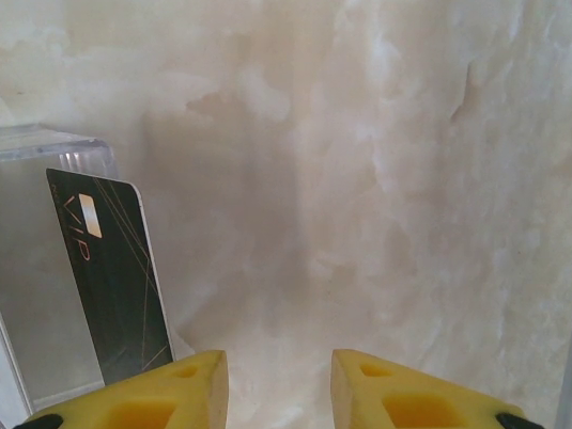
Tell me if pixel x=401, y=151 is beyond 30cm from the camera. No.
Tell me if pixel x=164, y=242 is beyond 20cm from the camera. No.
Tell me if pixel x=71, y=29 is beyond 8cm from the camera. Yes.
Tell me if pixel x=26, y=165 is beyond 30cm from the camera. No.
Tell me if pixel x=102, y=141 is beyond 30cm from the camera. No.
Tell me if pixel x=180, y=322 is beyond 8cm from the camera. Yes.
